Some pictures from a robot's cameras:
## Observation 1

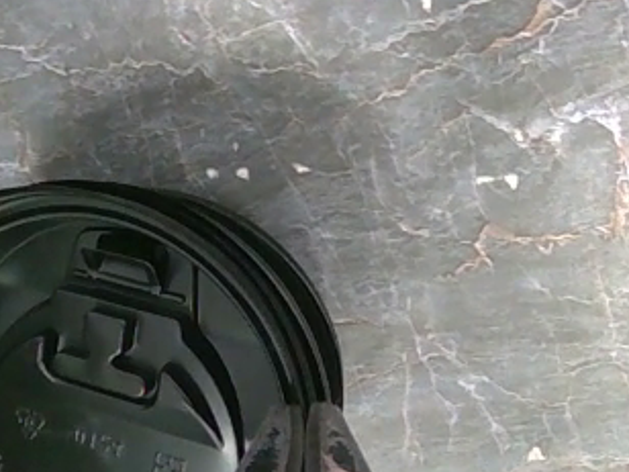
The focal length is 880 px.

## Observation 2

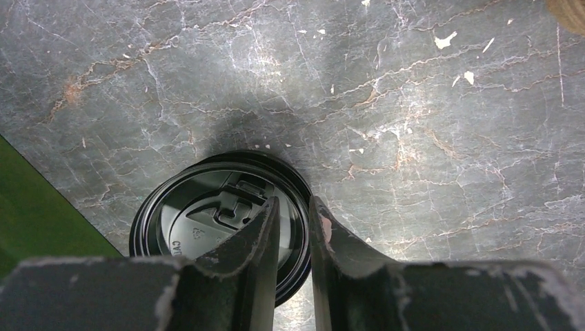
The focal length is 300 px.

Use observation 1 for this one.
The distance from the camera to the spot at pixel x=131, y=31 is 19.9 cm.
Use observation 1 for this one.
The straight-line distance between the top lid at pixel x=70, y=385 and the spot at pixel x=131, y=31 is 8.0 cm.
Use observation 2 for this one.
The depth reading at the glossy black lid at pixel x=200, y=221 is 17.8 cm.
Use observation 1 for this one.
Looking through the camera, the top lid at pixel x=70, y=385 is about 16.7 cm away.
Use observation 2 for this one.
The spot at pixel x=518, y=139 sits 17.6 cm from the camera.
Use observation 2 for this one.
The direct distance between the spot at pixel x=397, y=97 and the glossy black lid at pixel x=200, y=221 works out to 13.8 cm.
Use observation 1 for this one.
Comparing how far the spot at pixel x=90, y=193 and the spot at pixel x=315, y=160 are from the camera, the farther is the spot at pixel x=315, y=160.
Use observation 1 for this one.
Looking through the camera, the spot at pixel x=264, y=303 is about 16.5 cm away.
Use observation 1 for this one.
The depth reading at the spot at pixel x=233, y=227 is 18.7 cm.
